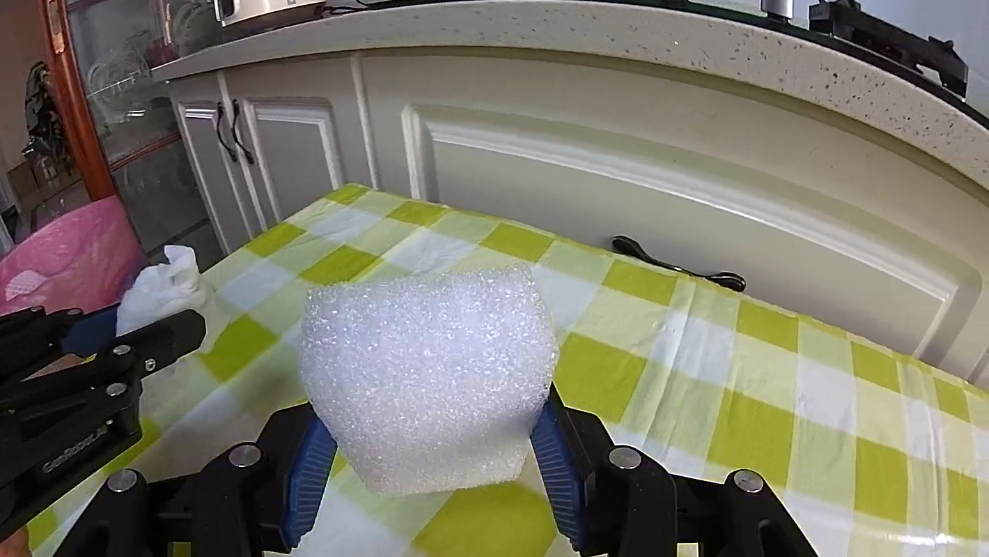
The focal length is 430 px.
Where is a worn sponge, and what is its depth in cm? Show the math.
Pixel: (425, 376)
Edges: (307, 395), (553, 370)
Size in pixels = sqrt((553 - 307)**2 + (395 - 370)**2) = 247 px
True size ~ 5.6 cm
Depth = focal length * true size / size in pixels = 430 * 5.6 / 247 = 9.7 cm
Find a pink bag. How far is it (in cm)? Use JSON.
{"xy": [85, 257], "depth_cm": 29.9}
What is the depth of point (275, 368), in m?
0.28
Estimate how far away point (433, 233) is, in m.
0.40
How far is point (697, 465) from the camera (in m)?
0.18
